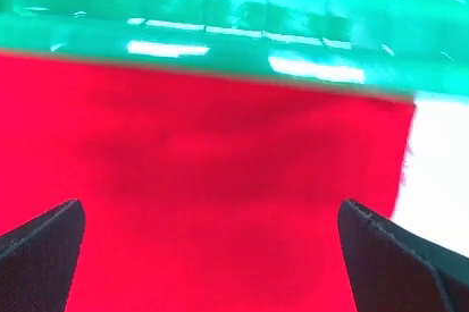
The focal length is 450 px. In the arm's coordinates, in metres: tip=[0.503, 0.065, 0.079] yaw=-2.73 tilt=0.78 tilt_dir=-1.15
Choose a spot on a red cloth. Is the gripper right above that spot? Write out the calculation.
Red cloth: pixel (209, 311)
Spot straight below the gripper: (213, 180)
Error right in the picture ≈ -0.002 m
Error up in the picture ≈ -0.067 m
Picture right, in the arm's axes = (cos(yaw), sin(yaw)) = (cos(-2.73), sin(-2.73)) = (-0.916, -0.400)
Picture up, in the arm's axes = (-sin(yaw), cos(yaw)) = (0.400, -0.916)
Move = error right · picture right + error up · picture up = -0.002 · (-0.916, -0.400) + (-0.067) · (0.400, -0.916) = (-0.025, 0.062) m
Target = tip + move = (0.503, 0.065) + (-0.025, 0.062) = (0.478, 0.127) m
Length of the move = √((-0.025)² + 0.062²) = 0.067 m
Lined up (within 0.02 m)? 0.067 ≥ 0.02, so no
